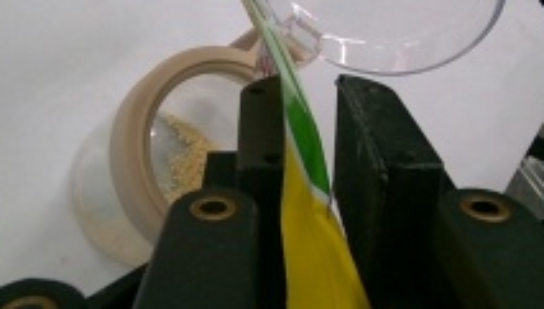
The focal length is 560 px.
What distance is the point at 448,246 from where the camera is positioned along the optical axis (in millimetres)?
74

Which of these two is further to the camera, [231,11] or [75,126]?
[231,11]

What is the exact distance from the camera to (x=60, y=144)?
258mm

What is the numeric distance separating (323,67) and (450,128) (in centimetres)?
11.0

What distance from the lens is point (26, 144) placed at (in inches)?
9.86

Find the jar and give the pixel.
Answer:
(154, 144)

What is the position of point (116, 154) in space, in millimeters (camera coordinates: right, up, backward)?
(-52, 0, -186)

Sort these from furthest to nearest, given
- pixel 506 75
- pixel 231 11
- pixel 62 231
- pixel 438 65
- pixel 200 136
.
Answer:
pixel 506 75 → pixel 231 11 → pixel 200 136 → pixel 62 231 → pixel 438 65

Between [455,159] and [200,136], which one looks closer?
[200,136]

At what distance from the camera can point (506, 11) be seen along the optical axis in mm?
443

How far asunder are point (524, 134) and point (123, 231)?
31.3cm

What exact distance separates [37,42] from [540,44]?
0.389 meters

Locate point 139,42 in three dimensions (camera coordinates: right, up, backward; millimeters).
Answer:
(-70, 59, -287)

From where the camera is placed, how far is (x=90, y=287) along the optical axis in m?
0.254

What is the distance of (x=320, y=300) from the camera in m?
0.081

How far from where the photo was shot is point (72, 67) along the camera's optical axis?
26.7cm

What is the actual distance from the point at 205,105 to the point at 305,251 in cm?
22.2

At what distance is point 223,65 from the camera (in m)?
0.205
